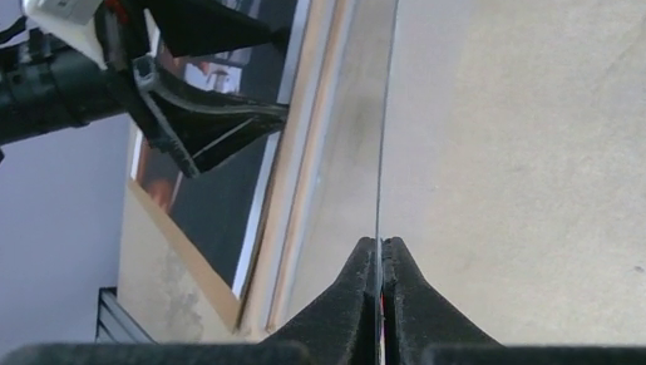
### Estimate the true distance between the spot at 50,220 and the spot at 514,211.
24.9 inches

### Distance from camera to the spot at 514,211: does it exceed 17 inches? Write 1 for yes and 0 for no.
0

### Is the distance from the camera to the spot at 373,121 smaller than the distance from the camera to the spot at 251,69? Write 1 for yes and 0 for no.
1

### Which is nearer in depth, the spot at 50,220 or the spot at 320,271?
the spot at 320,271

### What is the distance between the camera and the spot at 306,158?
15.5 inches

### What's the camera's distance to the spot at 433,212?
11.7 inches

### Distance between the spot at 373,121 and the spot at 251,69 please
6.3 inches

